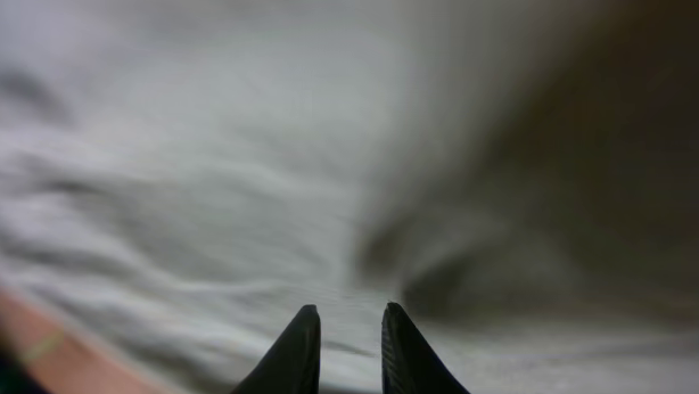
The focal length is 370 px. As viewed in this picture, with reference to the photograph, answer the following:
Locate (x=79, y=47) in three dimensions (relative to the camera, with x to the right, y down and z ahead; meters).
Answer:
(-0.110, -0.061, 0.150)

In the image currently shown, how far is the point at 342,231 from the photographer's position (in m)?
0.13

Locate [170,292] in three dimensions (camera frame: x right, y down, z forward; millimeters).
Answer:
(-95, 50, 195)

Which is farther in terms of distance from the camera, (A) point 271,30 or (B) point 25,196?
(B) point 25,196

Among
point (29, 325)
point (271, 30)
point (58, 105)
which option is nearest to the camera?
point (271, 30)

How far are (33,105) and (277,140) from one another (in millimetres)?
144

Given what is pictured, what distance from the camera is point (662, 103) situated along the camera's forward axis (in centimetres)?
7.7

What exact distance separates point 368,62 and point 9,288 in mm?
371

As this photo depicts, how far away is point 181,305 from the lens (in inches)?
7.70

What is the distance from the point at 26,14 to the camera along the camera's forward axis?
0.510ft

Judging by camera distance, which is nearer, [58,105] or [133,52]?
[133,52]

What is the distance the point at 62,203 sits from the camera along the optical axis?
20.8 centimetres

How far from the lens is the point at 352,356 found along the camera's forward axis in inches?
6.01

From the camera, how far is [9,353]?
384 mm

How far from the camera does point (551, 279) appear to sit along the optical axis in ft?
0.34

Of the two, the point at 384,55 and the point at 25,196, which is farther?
the point at 25,196

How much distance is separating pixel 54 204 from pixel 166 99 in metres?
0.13

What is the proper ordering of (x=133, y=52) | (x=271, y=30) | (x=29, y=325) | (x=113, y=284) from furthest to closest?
(x=29, y=325) → (x=113, y=284) → (x=133, y=52) → (x=271, y=30)

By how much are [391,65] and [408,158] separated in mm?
26

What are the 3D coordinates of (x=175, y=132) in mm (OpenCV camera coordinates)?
(-68, -25, 145)

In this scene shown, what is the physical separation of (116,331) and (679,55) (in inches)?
12.00

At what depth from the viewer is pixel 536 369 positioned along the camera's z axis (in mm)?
117

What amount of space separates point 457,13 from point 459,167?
39 mm
